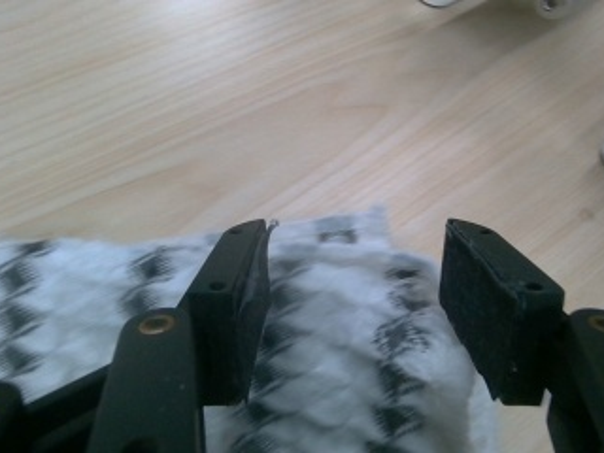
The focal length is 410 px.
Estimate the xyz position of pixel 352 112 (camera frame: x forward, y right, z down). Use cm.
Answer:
(17.8, 2.2, -5.0)

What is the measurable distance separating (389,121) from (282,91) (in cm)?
4.9

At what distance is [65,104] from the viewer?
17.0 cm

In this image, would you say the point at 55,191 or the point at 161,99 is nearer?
the point at 55,191

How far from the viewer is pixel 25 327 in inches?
4.27

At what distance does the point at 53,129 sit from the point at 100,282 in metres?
0.090

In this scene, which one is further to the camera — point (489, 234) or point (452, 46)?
point (452, 46)

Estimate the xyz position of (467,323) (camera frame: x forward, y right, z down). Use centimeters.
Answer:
(8.5, 3.5, 2.0)

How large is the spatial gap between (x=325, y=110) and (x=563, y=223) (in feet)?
0.355

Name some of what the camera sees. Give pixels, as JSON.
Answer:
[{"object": "white black-patterned cloth", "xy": [340, 319]}]

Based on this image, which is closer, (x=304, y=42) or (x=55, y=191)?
(x=55, y=191)

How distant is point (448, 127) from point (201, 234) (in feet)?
0.375

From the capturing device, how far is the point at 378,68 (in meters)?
0.190

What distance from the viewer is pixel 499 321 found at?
0.237ft

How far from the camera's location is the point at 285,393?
0.105m

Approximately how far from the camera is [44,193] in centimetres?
15.3

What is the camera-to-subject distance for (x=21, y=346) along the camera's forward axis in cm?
10.8

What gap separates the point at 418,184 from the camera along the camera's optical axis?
0.164 metres
